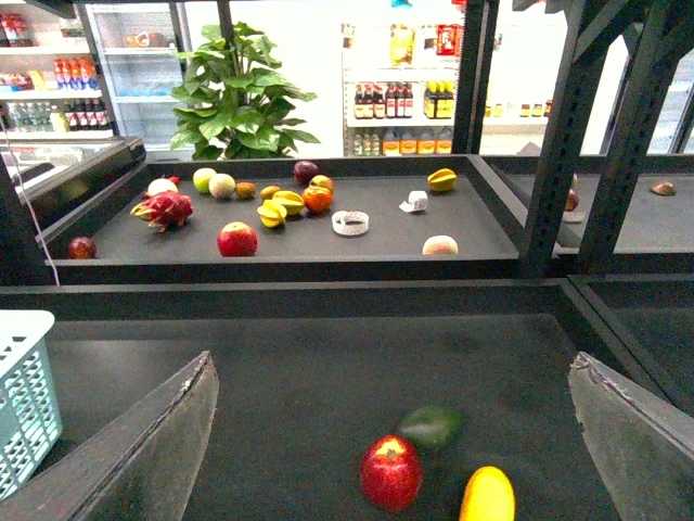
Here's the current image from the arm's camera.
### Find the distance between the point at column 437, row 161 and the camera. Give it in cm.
The point at column 437, row 161 sits about 153.3 centimetres away.

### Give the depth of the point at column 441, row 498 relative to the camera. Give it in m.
0.527 metres or so.

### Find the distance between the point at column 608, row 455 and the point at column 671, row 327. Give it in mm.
They're about 905 millimetres apart.

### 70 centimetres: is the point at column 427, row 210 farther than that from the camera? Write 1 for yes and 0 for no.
1

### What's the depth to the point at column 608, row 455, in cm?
It's roughly 8.7 centimetres from the lens.

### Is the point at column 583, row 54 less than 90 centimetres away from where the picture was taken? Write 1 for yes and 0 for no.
1

